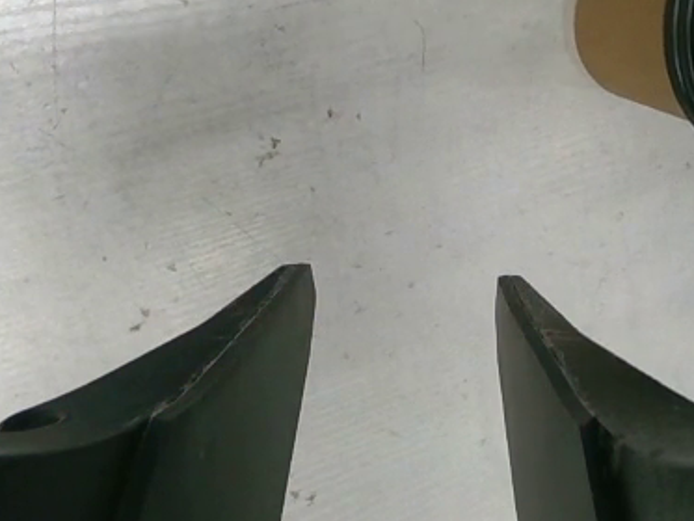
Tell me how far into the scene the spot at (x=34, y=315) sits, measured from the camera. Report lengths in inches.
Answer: 10.7 inches
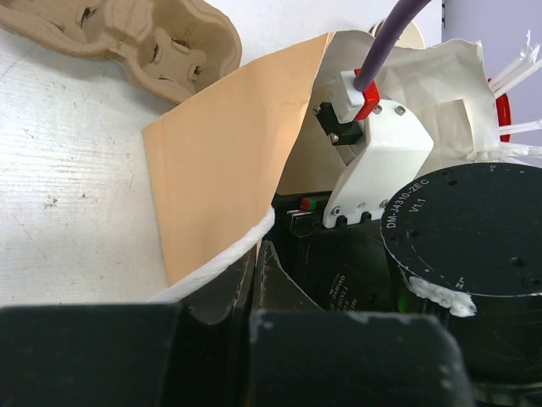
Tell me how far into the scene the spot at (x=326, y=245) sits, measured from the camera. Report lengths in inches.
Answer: 7.2 inches
